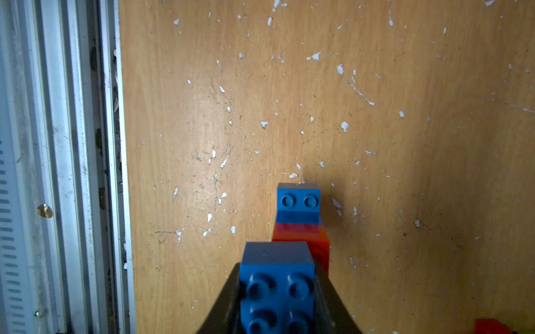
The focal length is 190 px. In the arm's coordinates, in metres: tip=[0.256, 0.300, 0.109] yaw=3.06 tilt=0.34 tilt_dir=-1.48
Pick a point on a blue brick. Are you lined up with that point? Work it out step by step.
Blue brick: pixel (277, 267)
Spot straight below the gripper: (272, 272)
Gap right in the picture ≈ 0.004 m
Gap up in the picture ≈ 0.014 m
Picture right, in the arm's axes = (cos(yaw), sin(yaw)) = (cos(3.06), sin(3.06)) = (-0.997, 0.082)
Picture up, in the arm's axes = (-sin(yaw), cos(yaw)) = (-0.082, -0.997)
Move = gap right × picture right + gap up × picture up = 0.004 × (-0.997, 0.082) + 0.014 × (-0.082, -0.997) = (-0.005, -0.014) m
New position = tip + move = (0.256, 0.300) + (-0.005, -0.014) = (0.251, 0.286) m
Distance to move = √((-0.005)² + (-0.014)²) = 0.015 m
Lined up (within 0.02 m)? 0.015 < 0.02, so yes
